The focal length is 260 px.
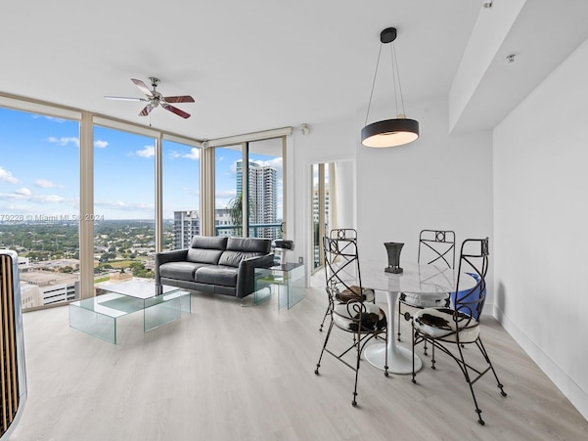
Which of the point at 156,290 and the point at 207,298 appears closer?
the point at 156,290

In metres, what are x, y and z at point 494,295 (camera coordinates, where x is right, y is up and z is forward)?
(2.43, -0.91, 3.23)

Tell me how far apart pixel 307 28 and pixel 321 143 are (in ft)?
7.55

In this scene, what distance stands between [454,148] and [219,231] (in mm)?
4565

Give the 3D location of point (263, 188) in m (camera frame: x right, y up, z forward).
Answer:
(-0.61, 0.65, 5.31)

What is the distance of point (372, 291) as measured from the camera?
248 centimetres

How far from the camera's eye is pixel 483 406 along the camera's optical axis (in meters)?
1.71

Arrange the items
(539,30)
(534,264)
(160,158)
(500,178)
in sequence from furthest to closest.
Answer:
(160,158)
(500,178)
(534,264)
(539,30)

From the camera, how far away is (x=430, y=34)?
2291mm

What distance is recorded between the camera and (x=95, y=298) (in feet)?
10.4

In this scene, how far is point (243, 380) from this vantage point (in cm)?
197

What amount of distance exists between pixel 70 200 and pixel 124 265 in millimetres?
1292

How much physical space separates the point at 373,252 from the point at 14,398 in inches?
140

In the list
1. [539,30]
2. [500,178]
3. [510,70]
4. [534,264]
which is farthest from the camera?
[500,178]

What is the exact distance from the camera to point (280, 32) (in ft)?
7.43

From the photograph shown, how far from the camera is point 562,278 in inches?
74.8

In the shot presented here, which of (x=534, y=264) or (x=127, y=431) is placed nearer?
(x=127, y=431)

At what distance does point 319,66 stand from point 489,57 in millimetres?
1533

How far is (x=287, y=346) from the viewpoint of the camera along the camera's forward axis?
8.15ft

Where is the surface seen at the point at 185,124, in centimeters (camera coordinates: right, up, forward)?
(-189, 167, 456)

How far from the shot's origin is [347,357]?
2.29 m

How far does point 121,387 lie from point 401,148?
385 centimetres

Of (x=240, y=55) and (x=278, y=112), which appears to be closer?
(x=240, y=55)
